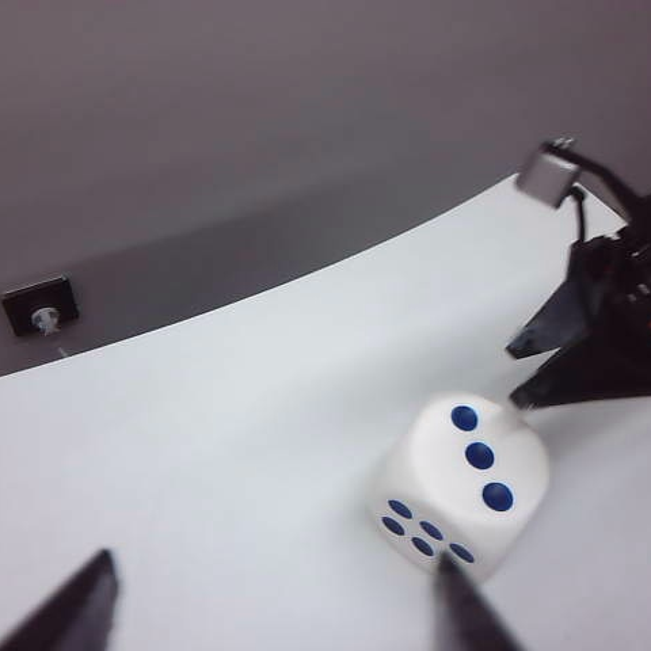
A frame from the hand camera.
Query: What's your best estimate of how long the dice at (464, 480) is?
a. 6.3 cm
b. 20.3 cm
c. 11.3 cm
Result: c
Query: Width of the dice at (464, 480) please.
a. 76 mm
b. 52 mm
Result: a
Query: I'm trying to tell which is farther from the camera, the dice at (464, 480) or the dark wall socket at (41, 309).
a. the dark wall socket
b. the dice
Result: a
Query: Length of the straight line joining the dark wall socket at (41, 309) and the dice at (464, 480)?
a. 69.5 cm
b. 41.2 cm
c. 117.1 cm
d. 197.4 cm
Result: a
